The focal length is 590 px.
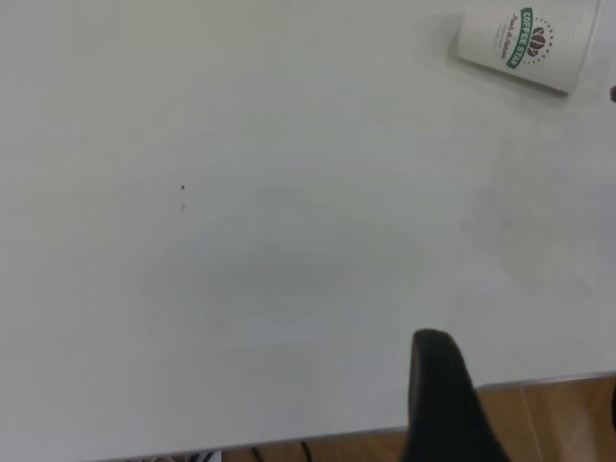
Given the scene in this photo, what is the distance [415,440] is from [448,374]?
0.021 meters

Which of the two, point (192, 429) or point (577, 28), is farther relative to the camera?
point (577, 28)

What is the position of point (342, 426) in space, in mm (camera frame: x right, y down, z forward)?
(21, 146, 456)

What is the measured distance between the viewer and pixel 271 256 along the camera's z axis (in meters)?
0.517

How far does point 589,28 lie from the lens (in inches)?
19.69

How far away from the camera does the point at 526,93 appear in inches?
23.27

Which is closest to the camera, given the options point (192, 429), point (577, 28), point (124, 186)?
point (192, 429)

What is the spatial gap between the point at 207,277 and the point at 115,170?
0.143 m

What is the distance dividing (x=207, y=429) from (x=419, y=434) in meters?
0.399

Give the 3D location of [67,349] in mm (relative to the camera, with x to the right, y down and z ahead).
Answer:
(-200, 91, 483)

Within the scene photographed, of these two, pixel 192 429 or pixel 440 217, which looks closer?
pixel 192 429

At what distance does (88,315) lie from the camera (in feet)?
1.624

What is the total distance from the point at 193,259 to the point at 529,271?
11.44 inches

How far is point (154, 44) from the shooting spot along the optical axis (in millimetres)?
621

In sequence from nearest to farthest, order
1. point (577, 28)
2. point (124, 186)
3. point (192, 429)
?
point (192, 429)
point (577, 28)
point (124, 186)

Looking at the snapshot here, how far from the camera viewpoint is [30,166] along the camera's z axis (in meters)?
0.557

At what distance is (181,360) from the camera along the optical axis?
1.570ft

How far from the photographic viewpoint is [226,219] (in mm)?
533

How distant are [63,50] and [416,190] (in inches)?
15.43

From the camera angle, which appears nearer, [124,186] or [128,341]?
[128,341]

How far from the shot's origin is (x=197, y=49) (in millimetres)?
618

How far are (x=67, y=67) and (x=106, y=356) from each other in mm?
310

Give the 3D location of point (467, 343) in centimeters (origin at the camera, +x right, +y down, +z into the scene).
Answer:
(12.5, 8.6, 48.3)
